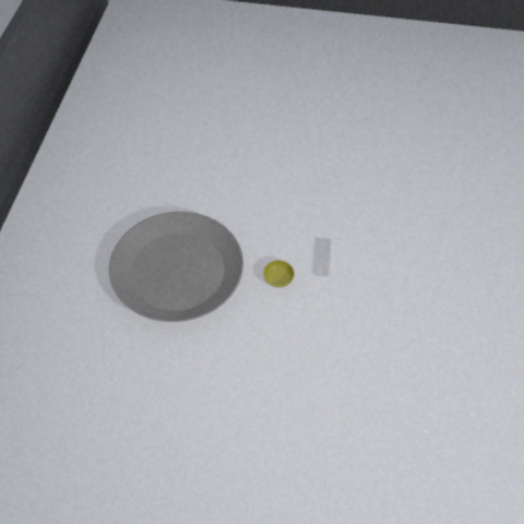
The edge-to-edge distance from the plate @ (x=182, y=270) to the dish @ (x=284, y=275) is 3.3 centimetres.
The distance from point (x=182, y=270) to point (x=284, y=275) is 16.5 centimetres.
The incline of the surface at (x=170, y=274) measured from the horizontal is 0°.
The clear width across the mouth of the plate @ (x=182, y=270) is 20.9 centimetres.
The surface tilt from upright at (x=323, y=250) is 90°.
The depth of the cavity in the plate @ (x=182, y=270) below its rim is 2.0 centimetres.
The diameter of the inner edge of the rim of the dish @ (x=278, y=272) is 4.7 centimetres.
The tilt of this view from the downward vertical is 35°.
